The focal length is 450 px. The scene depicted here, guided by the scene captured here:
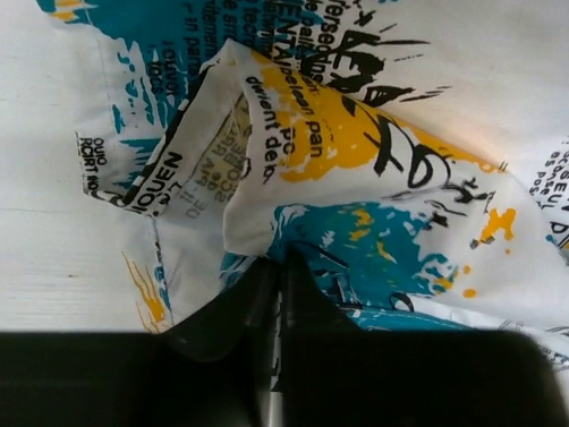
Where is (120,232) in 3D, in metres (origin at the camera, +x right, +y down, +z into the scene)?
(-0.052, 0.006, 0.142)

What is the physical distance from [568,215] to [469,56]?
0.079m

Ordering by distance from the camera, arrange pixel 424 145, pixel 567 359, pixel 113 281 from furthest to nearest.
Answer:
pixel 567 359
pixel 113 281
pixel 424 145

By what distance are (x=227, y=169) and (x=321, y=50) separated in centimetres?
4.0

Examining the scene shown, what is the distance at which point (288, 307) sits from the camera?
0.312 feet

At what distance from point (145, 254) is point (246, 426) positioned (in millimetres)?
94

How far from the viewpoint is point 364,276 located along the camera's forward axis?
144 millimetres

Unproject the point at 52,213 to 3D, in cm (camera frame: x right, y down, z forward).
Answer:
(-7.0, 0.0, 13.5)

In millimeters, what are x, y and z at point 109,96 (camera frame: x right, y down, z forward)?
(-43, -29, 110)

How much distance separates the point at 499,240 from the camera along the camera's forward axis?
0.452ft

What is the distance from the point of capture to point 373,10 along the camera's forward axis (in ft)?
0.294

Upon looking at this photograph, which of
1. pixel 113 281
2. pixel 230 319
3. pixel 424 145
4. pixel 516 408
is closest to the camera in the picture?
pixel 516 408

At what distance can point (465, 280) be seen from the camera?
142 mm

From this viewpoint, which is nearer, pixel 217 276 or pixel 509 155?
pixel 509 155

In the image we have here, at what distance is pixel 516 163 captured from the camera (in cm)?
13.1

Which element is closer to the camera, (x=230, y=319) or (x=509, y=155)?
(x=230, y=319)

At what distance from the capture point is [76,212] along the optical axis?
135mm

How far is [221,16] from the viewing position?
0.094 metres

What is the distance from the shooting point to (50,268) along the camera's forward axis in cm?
15.1

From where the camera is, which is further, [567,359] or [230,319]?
[567,359]

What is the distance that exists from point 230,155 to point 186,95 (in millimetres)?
19

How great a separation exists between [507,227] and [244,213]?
3.25 inches

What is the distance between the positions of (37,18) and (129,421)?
99 millimetres
